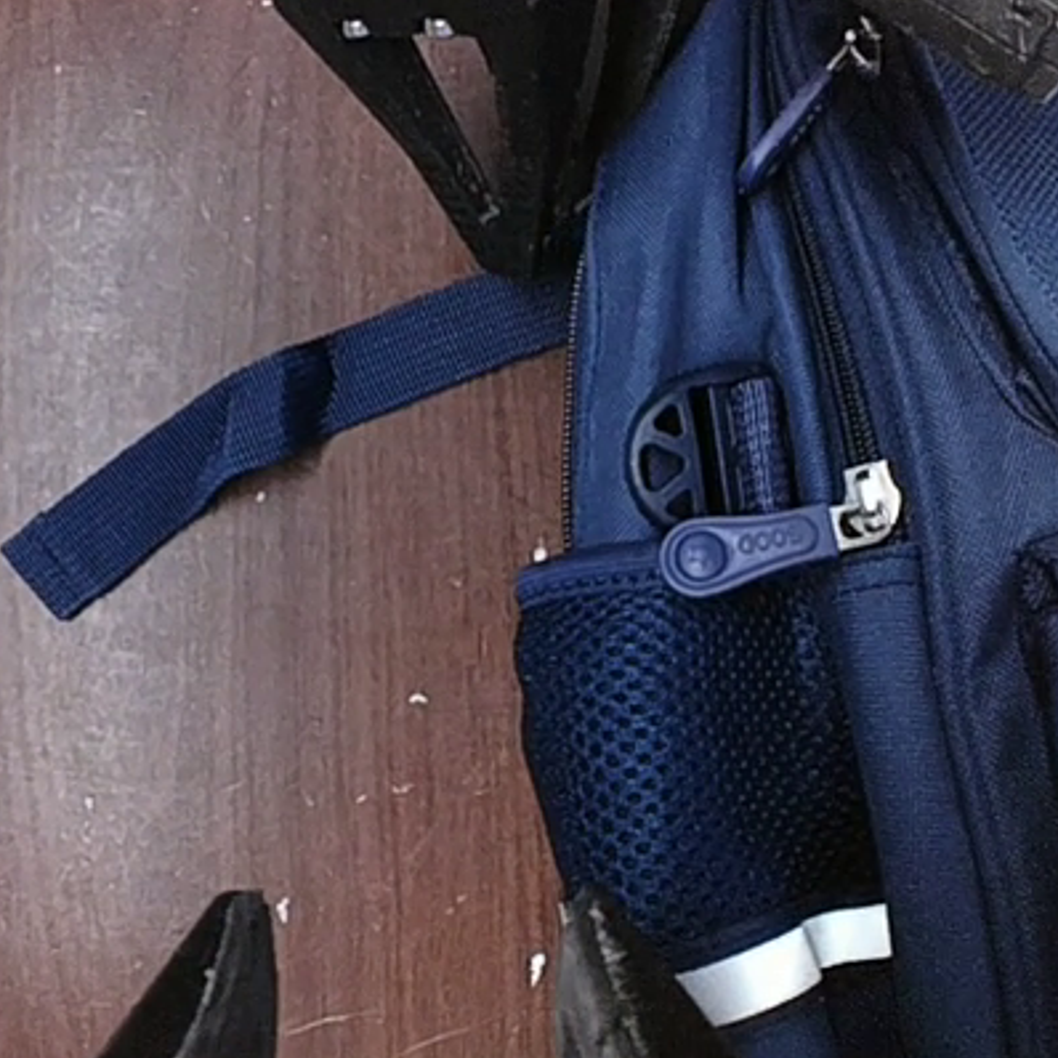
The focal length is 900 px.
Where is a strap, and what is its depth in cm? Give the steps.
Pixel: (269, 413)
Endpoints: (19, 570), (529, 285)
Size in the image = sqrt((529 - 19)^2 + (570 - 285)^2) = 584 px
Real size ≈ 14.8 cm
Depth = focal length * real size / size in the image = 900 * 14.8 / 584 = 22.8 cm
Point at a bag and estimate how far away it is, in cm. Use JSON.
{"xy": [878, 639], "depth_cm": 13.1}
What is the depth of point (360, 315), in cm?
22.5
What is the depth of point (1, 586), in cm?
21.4
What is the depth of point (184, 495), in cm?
21.6
